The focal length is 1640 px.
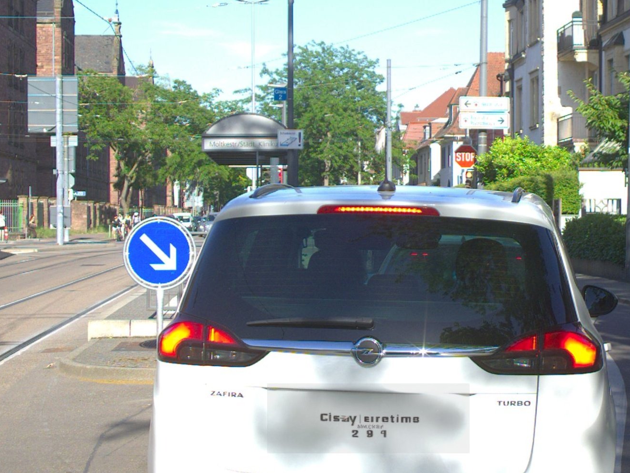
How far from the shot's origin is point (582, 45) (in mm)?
64444

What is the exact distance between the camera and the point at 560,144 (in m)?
59.3

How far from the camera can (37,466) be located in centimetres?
988

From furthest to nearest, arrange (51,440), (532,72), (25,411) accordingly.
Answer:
(532,72) > (25,411) > (51,440)

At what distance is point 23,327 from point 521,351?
646 inches

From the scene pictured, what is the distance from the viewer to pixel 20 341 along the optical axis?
19415 mm

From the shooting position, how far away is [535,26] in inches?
2902

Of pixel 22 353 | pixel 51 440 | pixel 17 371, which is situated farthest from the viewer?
pixel 22 353

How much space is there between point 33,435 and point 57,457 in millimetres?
1096

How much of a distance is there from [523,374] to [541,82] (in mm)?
66557

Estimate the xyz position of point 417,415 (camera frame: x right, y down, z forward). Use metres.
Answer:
(0.37, 0.64, 5.92)

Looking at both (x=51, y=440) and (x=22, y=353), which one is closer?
(x=51, y=440)

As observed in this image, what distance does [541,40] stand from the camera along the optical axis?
7088 cm

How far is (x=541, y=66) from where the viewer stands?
7093cm

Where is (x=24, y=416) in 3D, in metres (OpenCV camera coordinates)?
(-2.16, 1.33, 12.27)

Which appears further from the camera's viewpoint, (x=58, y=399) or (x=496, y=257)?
(x=58, y=399)

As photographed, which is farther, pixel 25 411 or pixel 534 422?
pixel 25 411

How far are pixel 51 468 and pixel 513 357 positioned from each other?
4.80 metres

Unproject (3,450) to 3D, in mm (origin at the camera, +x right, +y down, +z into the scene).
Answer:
(-2003, 1362, 10598)

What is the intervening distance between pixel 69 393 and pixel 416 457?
829cm

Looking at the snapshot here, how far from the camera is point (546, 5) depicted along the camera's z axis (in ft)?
230

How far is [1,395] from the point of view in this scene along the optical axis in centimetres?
1366

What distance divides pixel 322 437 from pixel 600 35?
6155 centimetres
